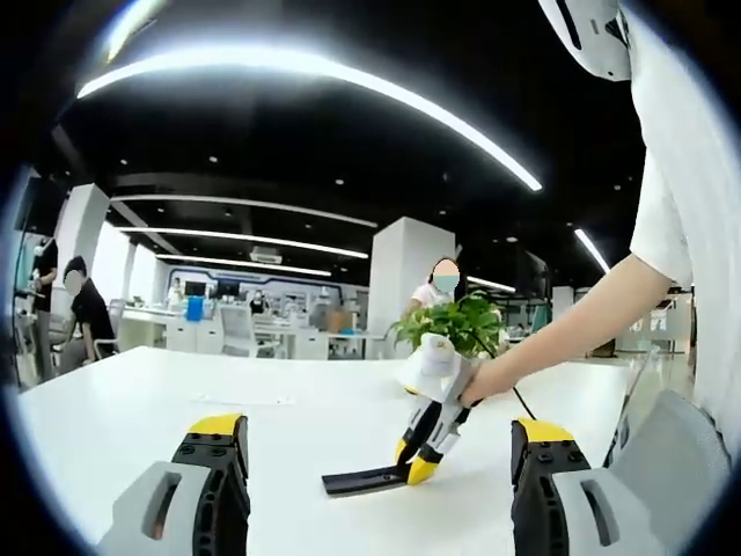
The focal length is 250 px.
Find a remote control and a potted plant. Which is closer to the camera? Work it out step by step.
Remote control: pixel (361, 480), depth ≈ 25.9 cm
Potted plant: pixel (454, 326), depth ≈ 68.5 cm
Compare the depths: 25.9 < 68.5
Closer: remote control
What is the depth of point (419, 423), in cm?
30.9
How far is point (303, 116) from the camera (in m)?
1.557
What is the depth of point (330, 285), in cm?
477.6
